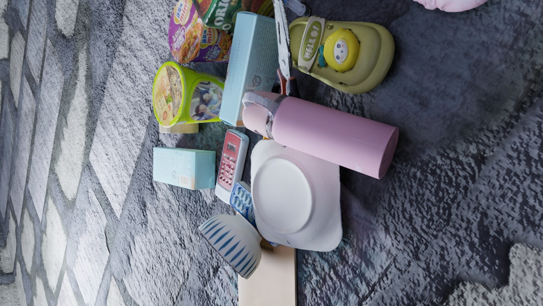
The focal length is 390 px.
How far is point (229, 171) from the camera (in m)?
0.706
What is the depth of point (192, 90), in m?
0.641
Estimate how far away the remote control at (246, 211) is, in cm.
64.6
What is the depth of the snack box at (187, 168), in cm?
81.1
